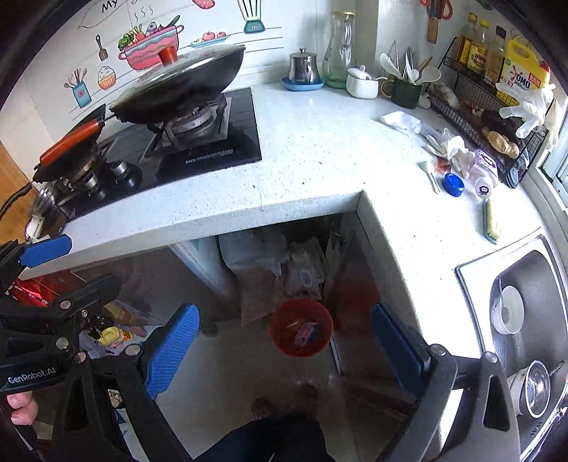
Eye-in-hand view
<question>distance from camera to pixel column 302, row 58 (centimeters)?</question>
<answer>43.9</answer>
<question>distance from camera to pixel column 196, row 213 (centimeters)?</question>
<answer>28.9</answer>
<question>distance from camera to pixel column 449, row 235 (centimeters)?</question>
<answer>24.2</answer>
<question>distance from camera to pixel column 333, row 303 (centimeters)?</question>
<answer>67.5</answer>
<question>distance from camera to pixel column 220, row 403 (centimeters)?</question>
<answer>75.1</answer>
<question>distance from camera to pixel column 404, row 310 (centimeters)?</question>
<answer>21.5</answer>
